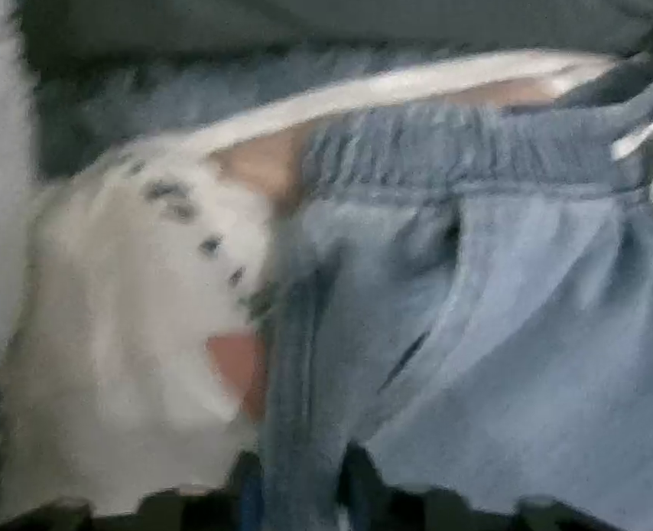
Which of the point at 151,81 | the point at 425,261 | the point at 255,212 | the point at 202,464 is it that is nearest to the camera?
the point at 202,464

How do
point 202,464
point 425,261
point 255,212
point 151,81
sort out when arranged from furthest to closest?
point 151,81 > point 255,212 > point 425,261 > point 202,464

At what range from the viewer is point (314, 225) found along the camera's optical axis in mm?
182

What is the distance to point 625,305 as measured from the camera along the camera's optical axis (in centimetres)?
20.5

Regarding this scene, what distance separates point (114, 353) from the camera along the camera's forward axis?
168 millimetres

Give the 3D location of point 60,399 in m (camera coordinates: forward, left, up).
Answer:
(0.158, 0.082, -0.040)

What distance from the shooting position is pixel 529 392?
179 millimetres

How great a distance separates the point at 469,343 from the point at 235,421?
78 mm

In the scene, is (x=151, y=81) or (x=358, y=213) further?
(x=151, y=81)

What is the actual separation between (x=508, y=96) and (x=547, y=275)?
0.134 metres

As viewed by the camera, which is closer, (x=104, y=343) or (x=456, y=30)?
(x=104, y=343)

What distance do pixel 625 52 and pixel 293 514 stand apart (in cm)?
35.8

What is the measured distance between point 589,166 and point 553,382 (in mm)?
99

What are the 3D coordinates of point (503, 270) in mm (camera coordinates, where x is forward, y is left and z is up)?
(183, -59, -1)

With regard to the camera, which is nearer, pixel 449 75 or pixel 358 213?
pixel 358 213

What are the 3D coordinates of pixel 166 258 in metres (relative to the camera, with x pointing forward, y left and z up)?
(0.185, 0.054, 0.003)

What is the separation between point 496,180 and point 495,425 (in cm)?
8.6

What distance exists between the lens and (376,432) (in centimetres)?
16.0

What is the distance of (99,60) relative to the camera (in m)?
0.238

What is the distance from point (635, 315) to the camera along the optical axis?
0.670 ft

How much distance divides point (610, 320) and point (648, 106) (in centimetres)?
12.8

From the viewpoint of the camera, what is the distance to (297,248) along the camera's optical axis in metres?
0.181

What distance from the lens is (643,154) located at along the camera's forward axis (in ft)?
0.784
